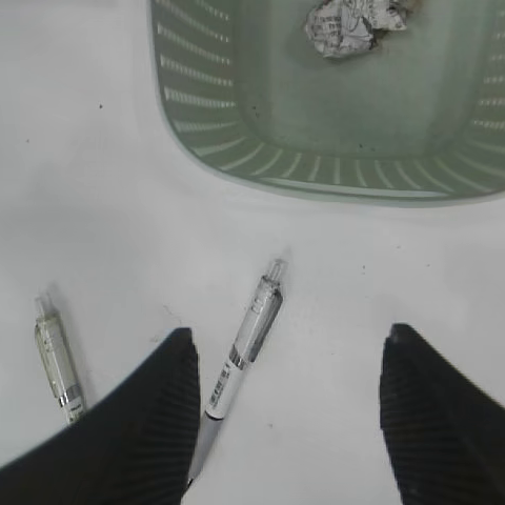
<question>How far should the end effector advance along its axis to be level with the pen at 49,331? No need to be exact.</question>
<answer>15 cm</answer>
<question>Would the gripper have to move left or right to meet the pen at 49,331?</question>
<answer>Left</answer>
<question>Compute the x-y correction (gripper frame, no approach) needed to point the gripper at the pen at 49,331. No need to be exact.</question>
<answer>Left: 13 cm; down: 10 cm</answer>
